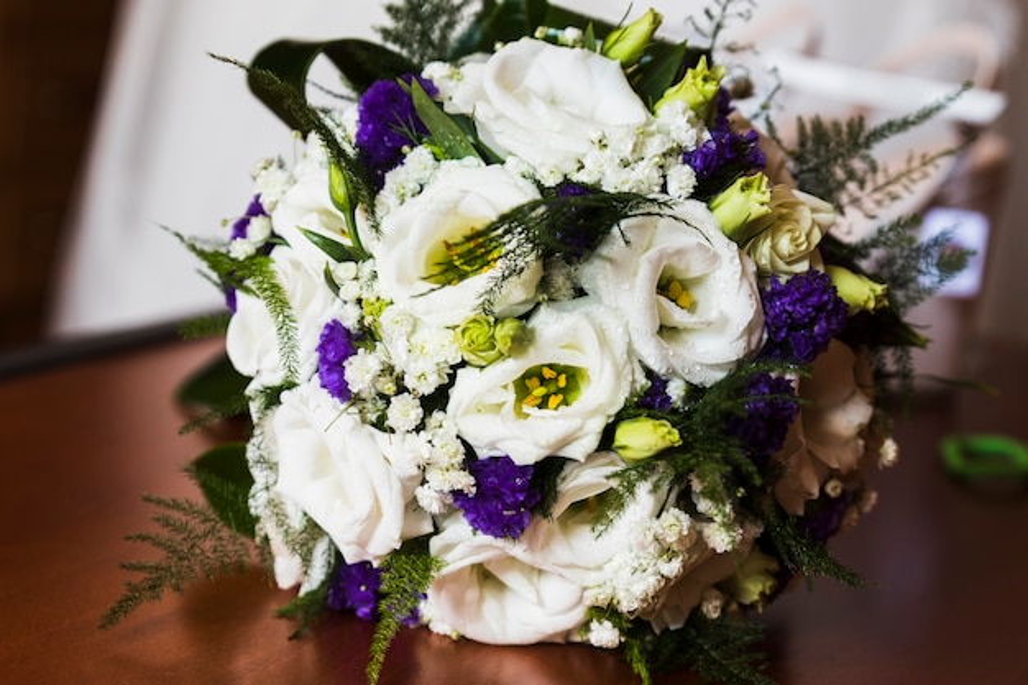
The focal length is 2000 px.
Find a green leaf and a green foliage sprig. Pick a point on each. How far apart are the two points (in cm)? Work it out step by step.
Green leaf: at (301, 61), depth: about 81.1 cm
Green foliage sprig: at (550, 232), depth: about 68.0 cm
Difference across the image: about 12.5 cm
Depth difference = 81.1 - 68.0 = 13.1 cm
Distance = sqrt(difference across the image^2 + depth difference^2) = sqrt(12.5^2 + 13.1^2) = 18.1 cm
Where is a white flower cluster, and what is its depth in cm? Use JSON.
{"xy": [527, 349], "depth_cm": 68.5}
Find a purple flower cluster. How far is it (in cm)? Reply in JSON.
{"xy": [240, 235], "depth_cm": 77.6}
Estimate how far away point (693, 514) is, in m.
0.717
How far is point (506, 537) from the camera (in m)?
0.700
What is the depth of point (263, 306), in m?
0.753
